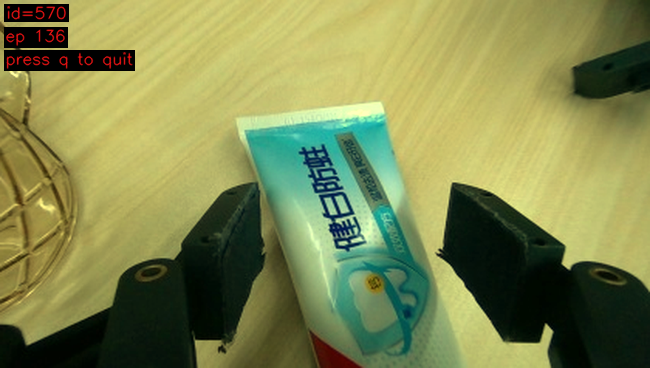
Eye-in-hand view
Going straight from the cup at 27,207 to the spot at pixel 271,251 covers 7 cm.
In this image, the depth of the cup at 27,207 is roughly 9 cm.
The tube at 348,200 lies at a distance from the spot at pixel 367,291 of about 3 cm.
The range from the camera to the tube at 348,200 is 11 cm.
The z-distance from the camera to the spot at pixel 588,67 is 14 cm.
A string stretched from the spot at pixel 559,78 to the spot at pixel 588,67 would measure 2 cm.
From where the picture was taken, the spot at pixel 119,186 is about 12 cm away.
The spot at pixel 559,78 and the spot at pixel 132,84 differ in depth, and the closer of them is the spot at pixel 132,84.
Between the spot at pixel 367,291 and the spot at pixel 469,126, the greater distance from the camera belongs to the spot at pixel 469,126.
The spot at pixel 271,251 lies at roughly 12 cm from the camera.
